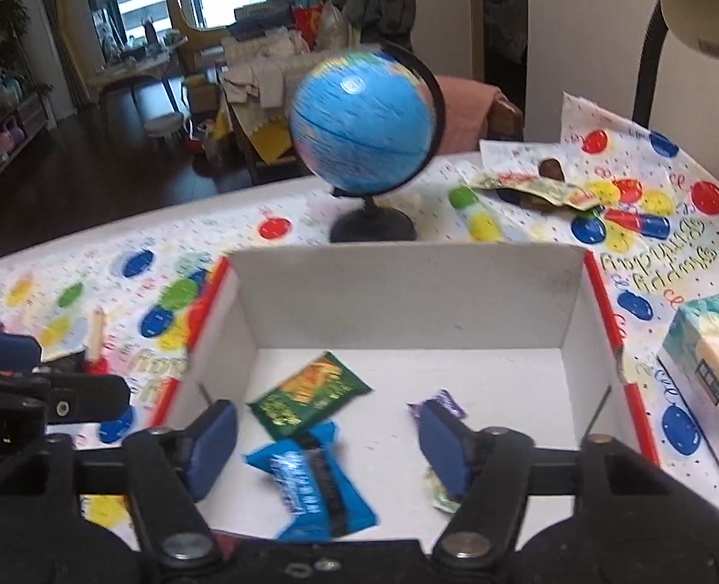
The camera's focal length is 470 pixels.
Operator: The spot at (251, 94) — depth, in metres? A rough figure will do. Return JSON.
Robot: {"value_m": 1.81}
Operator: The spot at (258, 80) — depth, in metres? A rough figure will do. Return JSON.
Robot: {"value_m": 1.78}
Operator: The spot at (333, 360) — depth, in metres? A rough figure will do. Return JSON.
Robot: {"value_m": 0.40}
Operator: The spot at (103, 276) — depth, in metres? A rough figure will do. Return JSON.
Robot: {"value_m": 0.54}
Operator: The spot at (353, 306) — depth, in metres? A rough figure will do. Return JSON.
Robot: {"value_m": 0.38}
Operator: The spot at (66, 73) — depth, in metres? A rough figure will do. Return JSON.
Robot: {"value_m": 3.69}
